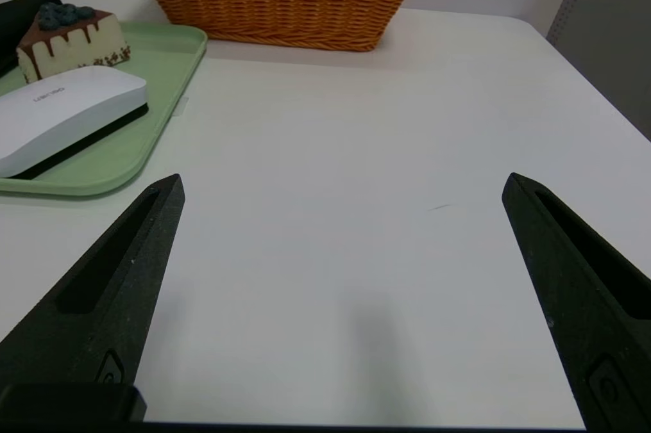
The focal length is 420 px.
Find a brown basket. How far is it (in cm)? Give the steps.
Location: (326, 11)
Edges: (165, 11), (395, 11)
Apparent span = 395 - 165 = 230 px
Actual span ≈ 23.5 cm
Depth = focal length · actual span / apparent span = 420 · 23.5 / 230 = 42.9 cm
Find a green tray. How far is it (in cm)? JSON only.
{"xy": [167, 44], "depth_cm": 42.5}
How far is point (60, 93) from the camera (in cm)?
28.0
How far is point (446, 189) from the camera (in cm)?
28.6
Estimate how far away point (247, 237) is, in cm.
24.2
